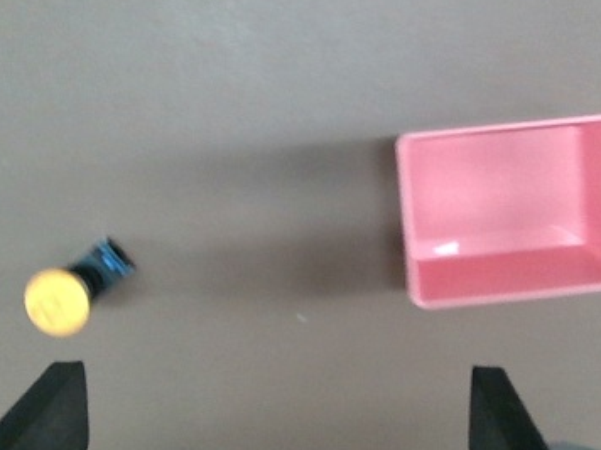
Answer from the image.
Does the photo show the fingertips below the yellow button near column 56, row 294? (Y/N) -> Y.
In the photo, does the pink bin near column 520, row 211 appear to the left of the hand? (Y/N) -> N.
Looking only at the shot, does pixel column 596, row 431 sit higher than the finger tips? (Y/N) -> N.
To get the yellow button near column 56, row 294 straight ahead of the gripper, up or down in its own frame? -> down
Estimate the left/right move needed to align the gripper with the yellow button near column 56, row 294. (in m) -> left 0.149
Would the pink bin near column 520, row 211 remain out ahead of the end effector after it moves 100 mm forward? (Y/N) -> Y.
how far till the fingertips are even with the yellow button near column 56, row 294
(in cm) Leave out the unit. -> 21.9
